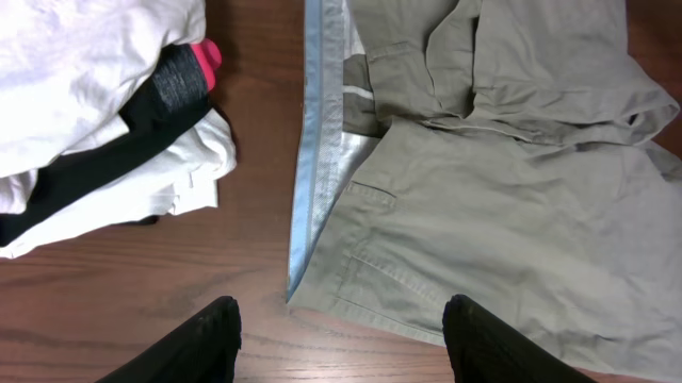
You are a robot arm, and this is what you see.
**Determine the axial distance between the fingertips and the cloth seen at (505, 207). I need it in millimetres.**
~255 mm

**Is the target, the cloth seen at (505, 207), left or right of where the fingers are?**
right

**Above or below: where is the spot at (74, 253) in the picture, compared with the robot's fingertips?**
above

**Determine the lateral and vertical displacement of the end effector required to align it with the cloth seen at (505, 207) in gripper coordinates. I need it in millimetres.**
right by 174 mm, down by 107 mm

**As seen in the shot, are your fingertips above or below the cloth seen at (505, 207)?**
below

